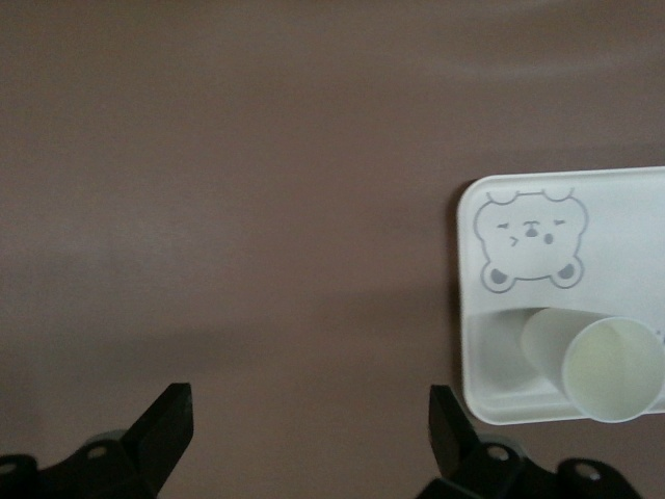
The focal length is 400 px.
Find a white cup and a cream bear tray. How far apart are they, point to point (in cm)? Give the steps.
White cup: pixel (624, 347), depth ≈ 29.7 cm
Cream bear tray: pixel (574, 239), depth ≈ 35.8 cm
Gap in the image plane ≈ 8.3 cm
Depth gap = 35.8 - 29.7 = 6.1 cm
Straight-line distance = √(gap in the image plane² + depth gap²) = √(8.3² + 6.1²) = 10.3 cm
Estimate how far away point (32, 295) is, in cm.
35.0
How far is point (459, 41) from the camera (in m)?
0.347
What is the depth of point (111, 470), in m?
0.097
